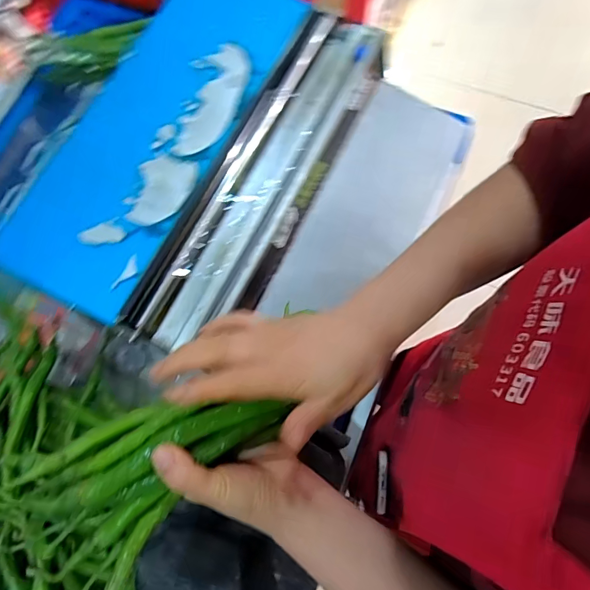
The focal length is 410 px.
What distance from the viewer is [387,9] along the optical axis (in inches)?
57.81

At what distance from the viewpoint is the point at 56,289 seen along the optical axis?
439mm

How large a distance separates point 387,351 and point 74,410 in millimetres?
419

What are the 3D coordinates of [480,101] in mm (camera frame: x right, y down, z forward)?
(800, -824, 1853)

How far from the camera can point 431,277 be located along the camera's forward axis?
1.031 ft

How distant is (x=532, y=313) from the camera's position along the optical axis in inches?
9.17

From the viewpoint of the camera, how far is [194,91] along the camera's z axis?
52.4 centimetres

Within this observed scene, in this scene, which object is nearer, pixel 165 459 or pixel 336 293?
pixel 165 459

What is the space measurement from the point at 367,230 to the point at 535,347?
1.189 ft

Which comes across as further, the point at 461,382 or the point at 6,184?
the point at 6,184

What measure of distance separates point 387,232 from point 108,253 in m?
0.355

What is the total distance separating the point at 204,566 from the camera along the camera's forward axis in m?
0.336

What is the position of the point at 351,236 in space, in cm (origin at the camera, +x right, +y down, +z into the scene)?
(7.5, -7.5, 55.4)

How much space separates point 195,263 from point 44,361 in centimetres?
26.3

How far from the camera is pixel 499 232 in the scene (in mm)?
312

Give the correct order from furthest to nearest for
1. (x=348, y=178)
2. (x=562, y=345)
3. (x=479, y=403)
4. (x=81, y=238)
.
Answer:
(x=348, y=178)
(x=81, y=238)
(x=479, y=403)
(x=562, y=345)

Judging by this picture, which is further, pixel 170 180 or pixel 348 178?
pixel 348 178

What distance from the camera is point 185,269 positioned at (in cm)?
46.0

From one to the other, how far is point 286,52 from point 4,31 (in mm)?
1333

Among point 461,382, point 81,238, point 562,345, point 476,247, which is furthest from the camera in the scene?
point 81,238

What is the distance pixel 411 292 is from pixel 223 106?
358 mm

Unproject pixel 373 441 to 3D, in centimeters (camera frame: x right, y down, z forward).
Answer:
(11.8, 22.3, 60.5)

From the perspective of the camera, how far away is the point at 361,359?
281 millimetres
